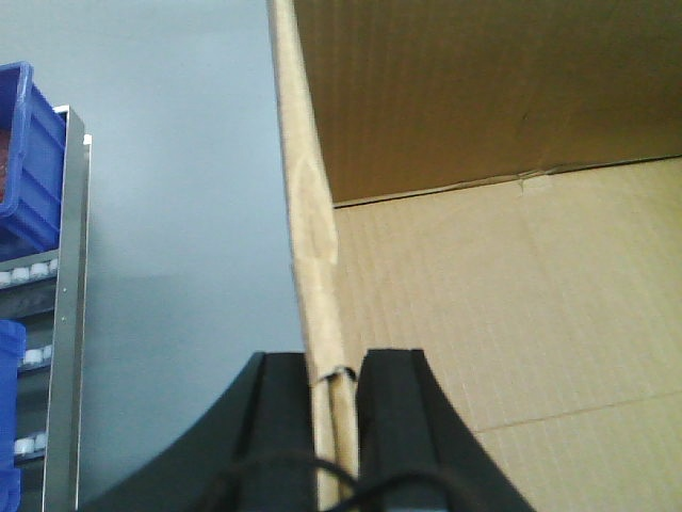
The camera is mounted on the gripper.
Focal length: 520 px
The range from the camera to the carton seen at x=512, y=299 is 31.0 cm.
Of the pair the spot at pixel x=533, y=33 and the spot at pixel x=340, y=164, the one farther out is the spot at pixel x=340, y=164.
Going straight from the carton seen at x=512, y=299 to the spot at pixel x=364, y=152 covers 12.1 cm.
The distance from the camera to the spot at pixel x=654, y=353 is 30.9 cm.
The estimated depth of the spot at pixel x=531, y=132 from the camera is 30.7 cm.
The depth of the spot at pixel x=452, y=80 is 26.0 cm.
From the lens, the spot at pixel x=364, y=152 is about 30.2 cm away.
